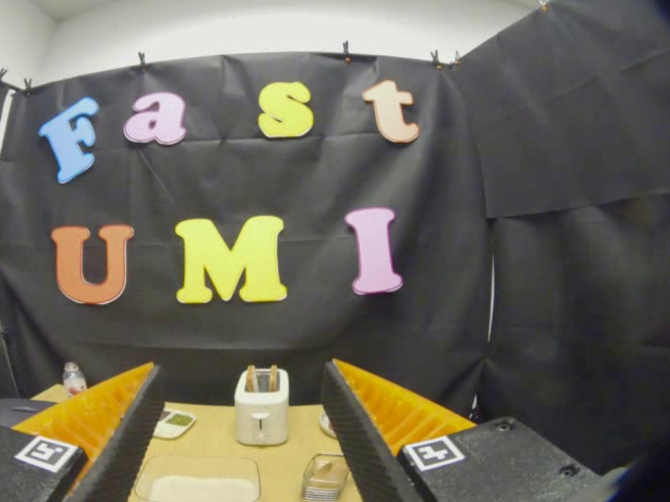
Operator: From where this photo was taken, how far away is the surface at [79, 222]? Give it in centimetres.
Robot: 87.6 centimetres
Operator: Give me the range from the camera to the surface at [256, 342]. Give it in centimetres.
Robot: 100.2 centimetres
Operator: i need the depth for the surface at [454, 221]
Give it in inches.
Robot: 46.4 inches
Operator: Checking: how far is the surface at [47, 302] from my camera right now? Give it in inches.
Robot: 31.7 inches
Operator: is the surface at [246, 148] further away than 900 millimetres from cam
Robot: Yes
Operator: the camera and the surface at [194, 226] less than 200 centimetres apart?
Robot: Yes
